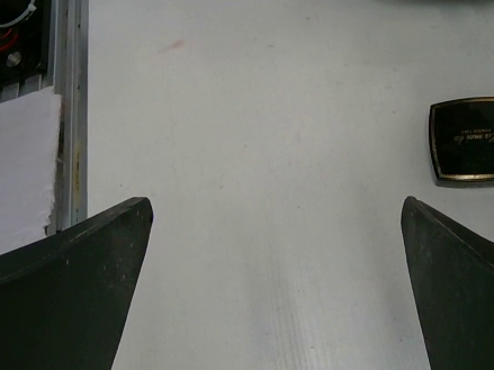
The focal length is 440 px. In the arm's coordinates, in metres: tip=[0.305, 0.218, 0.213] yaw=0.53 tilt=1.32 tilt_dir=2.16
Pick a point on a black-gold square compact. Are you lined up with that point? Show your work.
Black-gold square compact: at (477, 135)
Going straight down, the gripper lands at: (346, 291)
Error right in the picture ≈ 0.104 m
Error up in the picture ≈ 0.104 m
Picture right, in the arm's axes = (cos(yaw), sin(yaw)) = (cos(0.53), sin(0.53)) = (0.863, 0.506)
Picture up, in the arm's axes = (-sin(yaw), cos(yaw)) = (-0.506, 0.863)
Move = error right × picture right + error up × picture up = 0.104 × (0.863, 0.506) + 0.104 × (-0.506, 0.863) = (0.037, 0.142) m
Goal = tip + move = (0.305, 0.218) + (0.037, 0.142) = (0.342, 0.360) m
Distance to move = √(0.037² + 0.142²) = 0.147 m
Lined up (within 0.02 m)? 0.147 ≥ 0.02, so no
